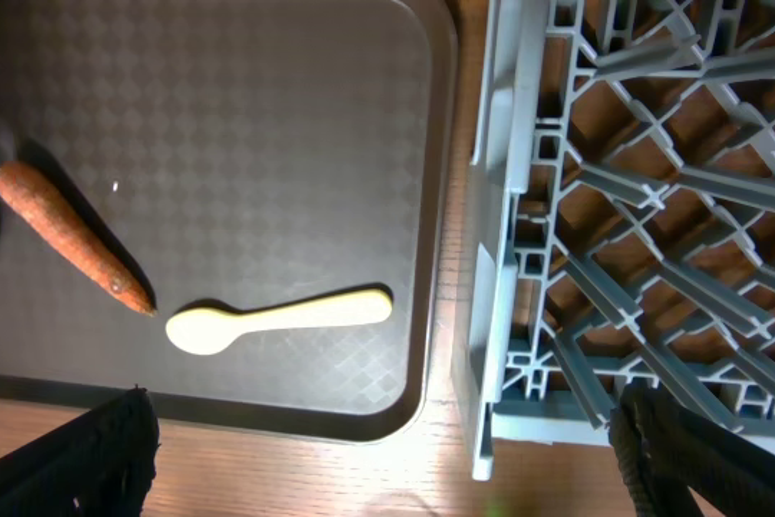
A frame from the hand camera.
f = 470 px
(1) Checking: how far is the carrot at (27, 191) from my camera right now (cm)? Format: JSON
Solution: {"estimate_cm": 28.4}
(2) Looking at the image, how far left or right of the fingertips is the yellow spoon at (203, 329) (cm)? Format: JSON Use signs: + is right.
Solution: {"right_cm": -12.0}
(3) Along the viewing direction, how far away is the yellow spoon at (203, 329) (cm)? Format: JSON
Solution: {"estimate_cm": 32.0}
